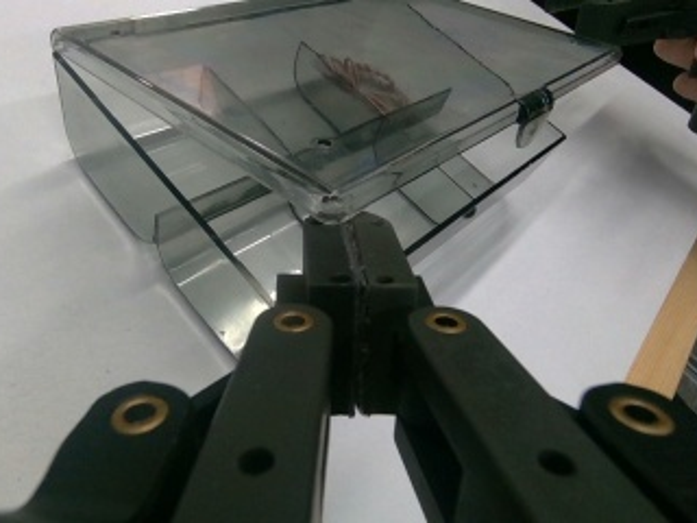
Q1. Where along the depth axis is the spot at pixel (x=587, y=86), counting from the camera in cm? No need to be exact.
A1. 41 cm

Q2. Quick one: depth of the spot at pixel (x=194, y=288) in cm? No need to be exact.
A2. 16 cm

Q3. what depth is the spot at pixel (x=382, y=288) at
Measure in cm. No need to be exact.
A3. 9 cm

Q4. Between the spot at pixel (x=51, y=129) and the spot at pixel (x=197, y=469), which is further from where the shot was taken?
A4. the spot at pixel (x=51, y=129)

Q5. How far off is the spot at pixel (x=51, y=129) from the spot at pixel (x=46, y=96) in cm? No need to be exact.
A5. 2 cm

